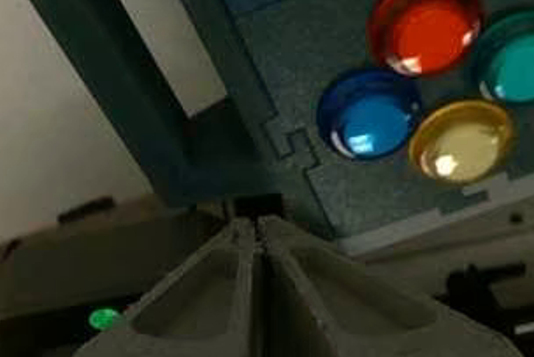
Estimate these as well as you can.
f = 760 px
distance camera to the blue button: 9 inches
